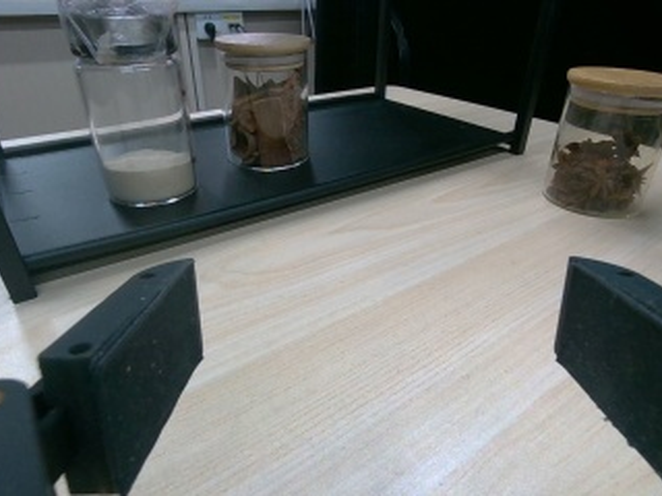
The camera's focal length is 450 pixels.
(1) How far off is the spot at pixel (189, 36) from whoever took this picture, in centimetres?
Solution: 156.1 centimetres.
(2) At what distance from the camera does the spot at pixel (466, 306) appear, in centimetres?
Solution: 21.2 centimetres.
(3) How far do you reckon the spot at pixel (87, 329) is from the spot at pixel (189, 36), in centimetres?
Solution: 172.8 centimetres.
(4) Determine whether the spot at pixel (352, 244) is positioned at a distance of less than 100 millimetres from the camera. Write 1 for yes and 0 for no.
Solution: 0
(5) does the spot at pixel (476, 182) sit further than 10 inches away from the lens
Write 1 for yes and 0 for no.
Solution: 1
